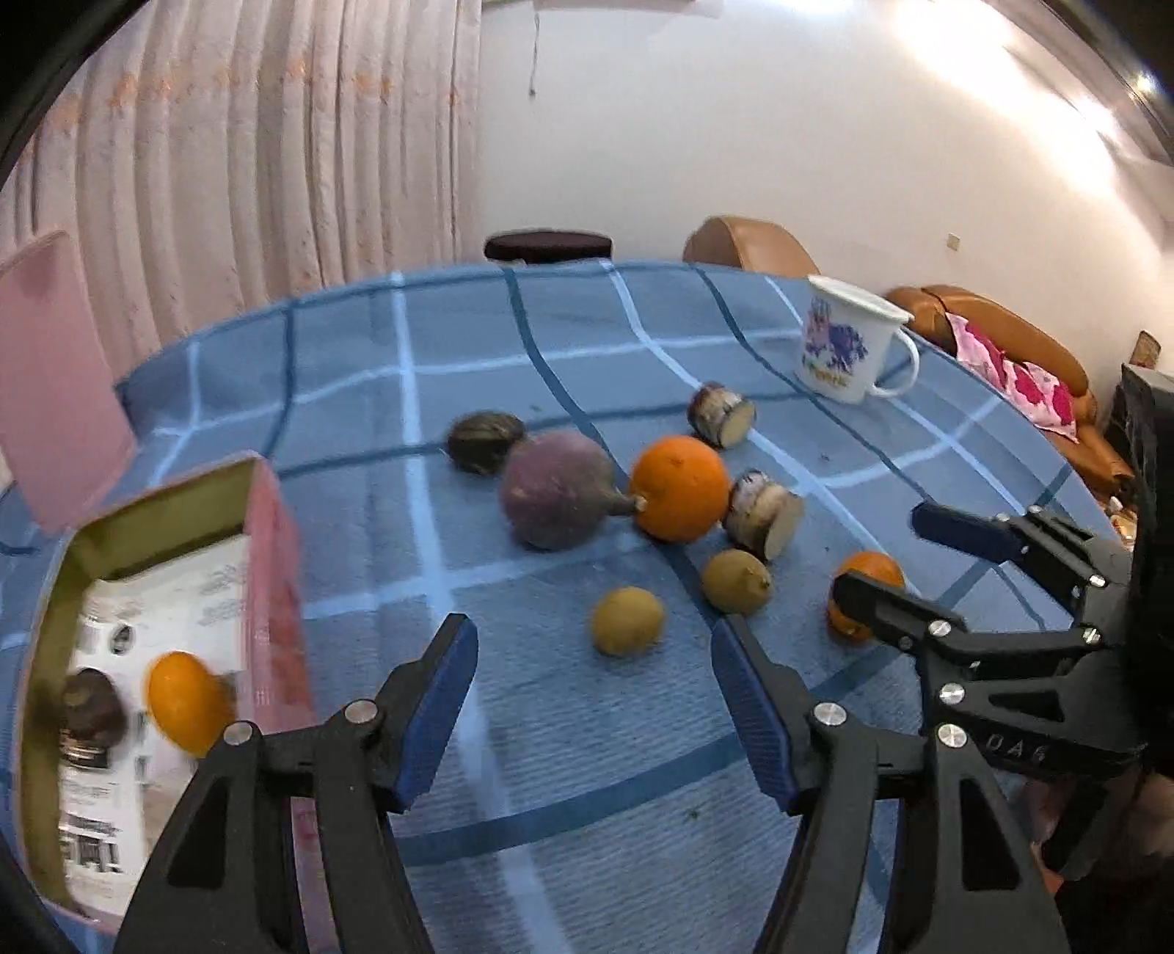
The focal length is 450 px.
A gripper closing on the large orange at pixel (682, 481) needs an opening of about 4.4 centimetres.
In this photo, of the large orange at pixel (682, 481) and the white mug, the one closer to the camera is the large orange.
